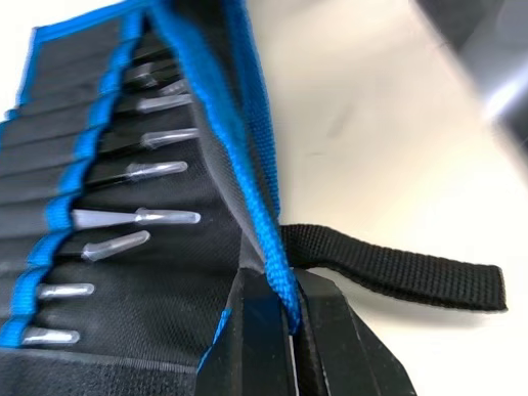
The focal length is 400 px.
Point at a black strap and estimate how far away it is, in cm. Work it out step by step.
Location: (411, 276)
Endpoints: (387, 295), (397, 251)
Size in pixels = sqrt((397 - 387)^2 + (295 - 251)^2) = 45 px
True size: about 1.2 cm
Distance = focal length * true size / size in pixels = 400 * 1.2 / 45 = 10.7 cm
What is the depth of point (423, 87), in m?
0.14
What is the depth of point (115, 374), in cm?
12.2
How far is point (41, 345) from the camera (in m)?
0.14
